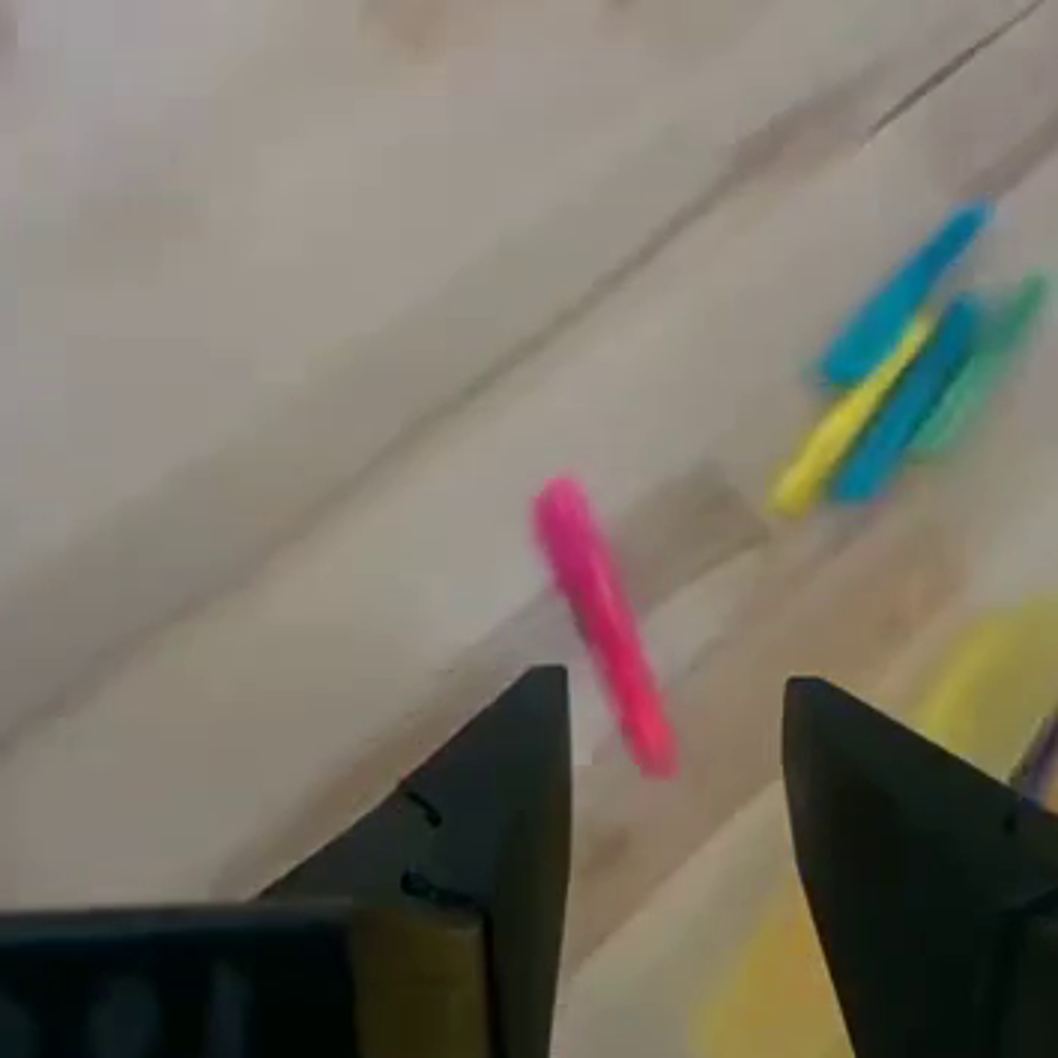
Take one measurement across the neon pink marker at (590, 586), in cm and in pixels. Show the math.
True span ≈ 8.8 cm
Endpoints: (548, 485), (669, 771)
Apparent span = √((669 − 548)² + (771 − 485)²) = 311 px
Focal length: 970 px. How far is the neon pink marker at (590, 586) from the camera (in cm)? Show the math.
Distance from the camera = focal length × true span ÷ apparent span = 970 × 8.8 ÷ 311 = 27.4 cm
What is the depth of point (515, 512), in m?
0.273
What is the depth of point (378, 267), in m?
0.269
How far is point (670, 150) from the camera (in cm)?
29.5
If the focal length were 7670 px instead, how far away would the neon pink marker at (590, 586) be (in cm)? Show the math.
Distance from the camera = focal length × true span ÷ apparent span = 7670 × 8.8 ÷ 311 = 217.0 cm
